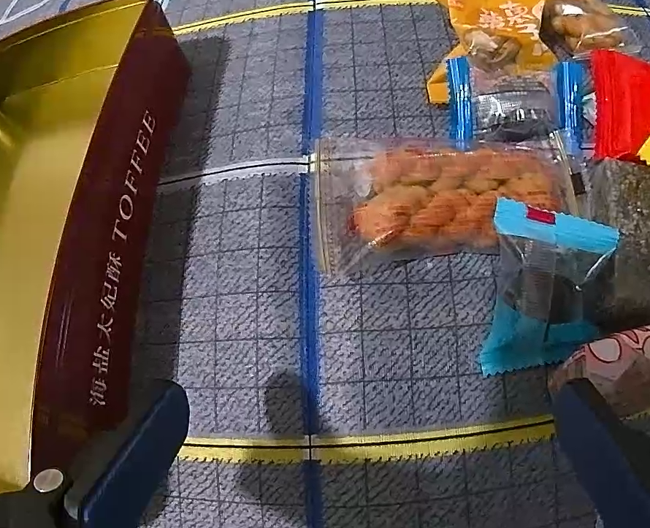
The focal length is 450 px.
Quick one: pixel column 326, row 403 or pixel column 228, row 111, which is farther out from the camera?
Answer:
Pixel column 228, row 111
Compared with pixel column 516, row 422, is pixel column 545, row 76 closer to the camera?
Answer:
No
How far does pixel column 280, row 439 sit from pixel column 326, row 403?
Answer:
2.0 centimeters
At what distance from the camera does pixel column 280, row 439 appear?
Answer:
14.4 centimeters
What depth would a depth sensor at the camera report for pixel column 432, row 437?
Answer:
13.7 centimeters
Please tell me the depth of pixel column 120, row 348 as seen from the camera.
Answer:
15.6 centimeters
